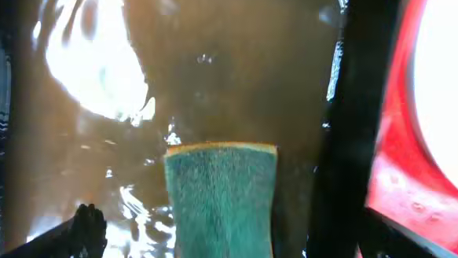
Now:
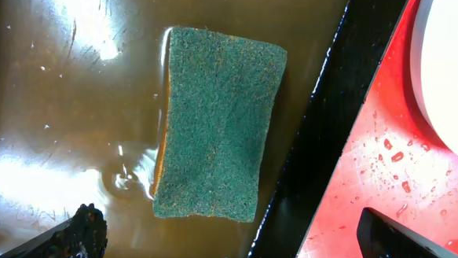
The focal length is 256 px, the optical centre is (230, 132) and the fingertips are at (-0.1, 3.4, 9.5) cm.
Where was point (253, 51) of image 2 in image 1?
[241, 162]
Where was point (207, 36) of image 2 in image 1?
[199, 157]
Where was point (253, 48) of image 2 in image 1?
[240, 158]
